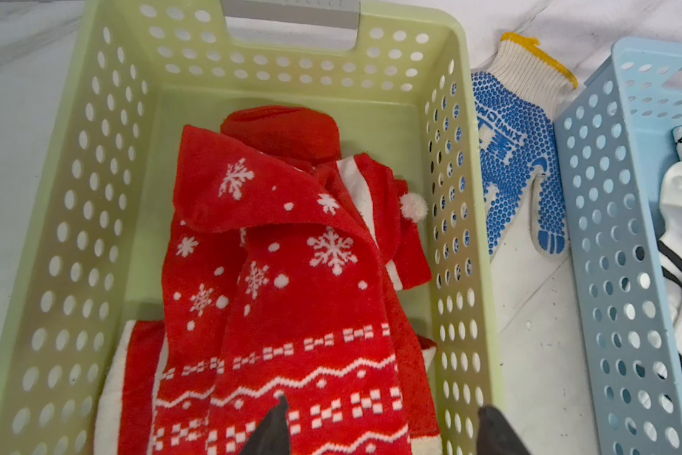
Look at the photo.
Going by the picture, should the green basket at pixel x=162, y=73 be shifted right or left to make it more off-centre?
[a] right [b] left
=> [b] left
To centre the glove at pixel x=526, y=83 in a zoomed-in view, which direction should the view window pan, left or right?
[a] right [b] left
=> [a] right
